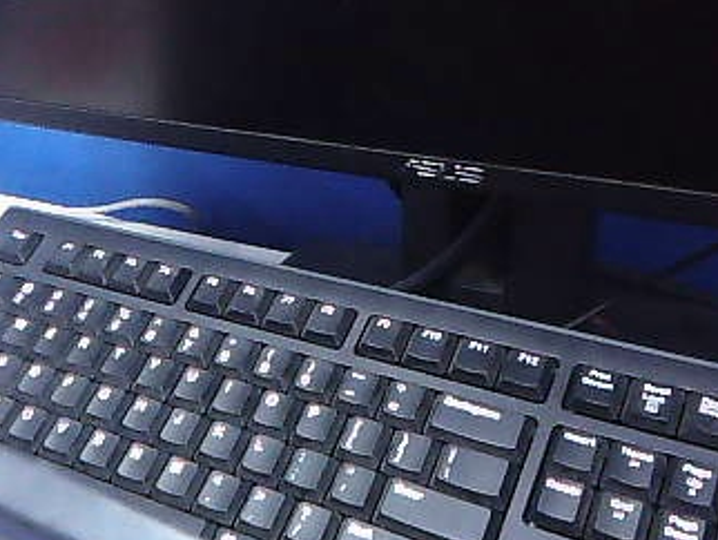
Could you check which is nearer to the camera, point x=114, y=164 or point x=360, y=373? Point x=360, y=373
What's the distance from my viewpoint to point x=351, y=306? Roughly 421 millimeters
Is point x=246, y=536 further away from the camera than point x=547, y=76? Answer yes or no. Yes
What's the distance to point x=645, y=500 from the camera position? Roughly 348 millimeters
